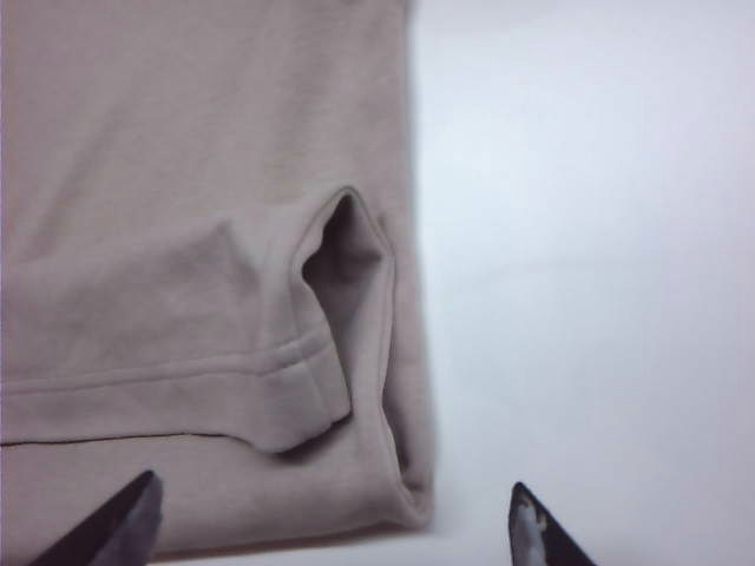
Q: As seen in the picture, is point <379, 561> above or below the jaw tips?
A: below
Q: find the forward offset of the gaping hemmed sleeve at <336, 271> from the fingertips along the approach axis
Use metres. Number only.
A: 0.081
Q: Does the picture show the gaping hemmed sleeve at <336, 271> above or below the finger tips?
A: above
